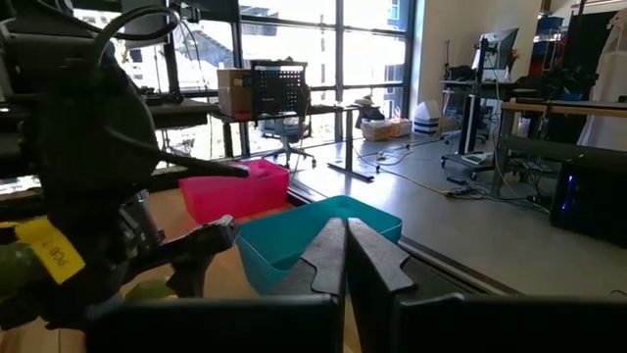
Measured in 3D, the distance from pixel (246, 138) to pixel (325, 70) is 1.764 m.
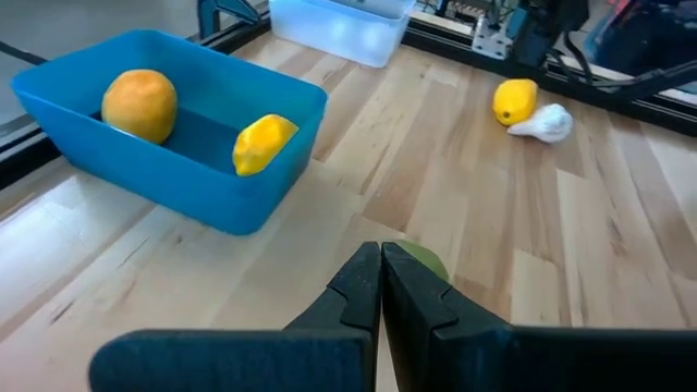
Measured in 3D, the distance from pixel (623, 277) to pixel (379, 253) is 0.295 m.
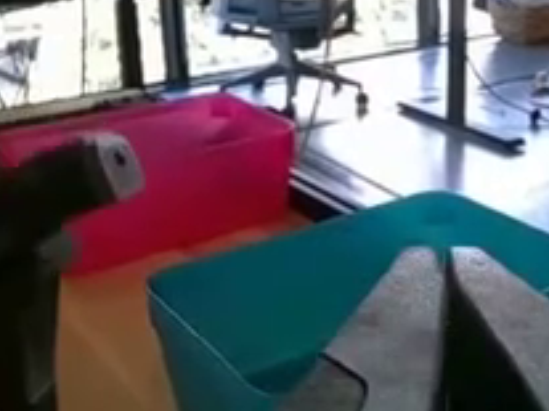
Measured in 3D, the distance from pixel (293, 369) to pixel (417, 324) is 0.369 m.
